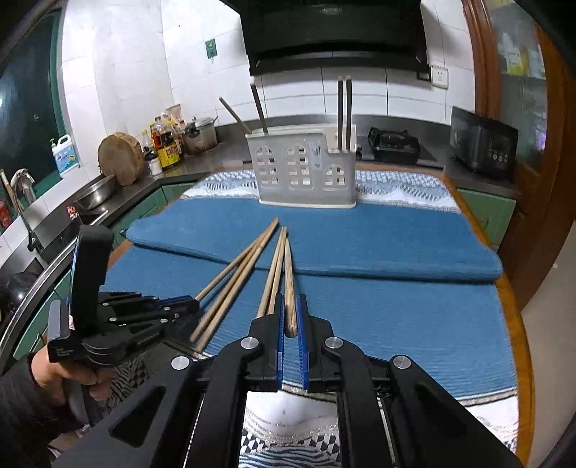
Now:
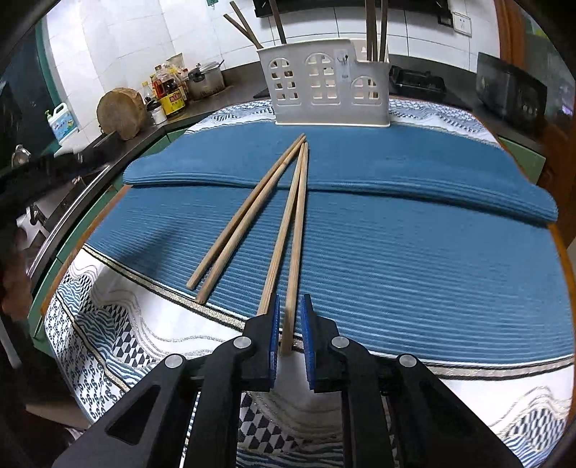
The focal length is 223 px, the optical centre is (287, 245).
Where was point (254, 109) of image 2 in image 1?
[242, 181]
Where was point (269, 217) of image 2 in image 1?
[249, 293]
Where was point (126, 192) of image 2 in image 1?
[128, 248]
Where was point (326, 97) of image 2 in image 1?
[301, 183]
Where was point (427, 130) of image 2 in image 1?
[389, 206]
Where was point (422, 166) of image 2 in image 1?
[374, 248]
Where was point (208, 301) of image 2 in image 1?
[204, 352]
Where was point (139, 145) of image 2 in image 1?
[136, 195]
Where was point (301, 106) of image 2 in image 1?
[281, 189]
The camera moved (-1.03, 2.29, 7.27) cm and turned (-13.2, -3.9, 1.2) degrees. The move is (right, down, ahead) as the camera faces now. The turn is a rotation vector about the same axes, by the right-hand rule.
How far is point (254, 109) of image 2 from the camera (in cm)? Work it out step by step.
Match in image 1: (242, 181)
Lens distortion: too large to triangulate
Depth by eye: about 44.1 cm
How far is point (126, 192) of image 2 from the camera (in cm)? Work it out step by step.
Match in image 1: (128, 248)
Lens distortion: too large to triangulate
Depth by eye: about 34.4 cm
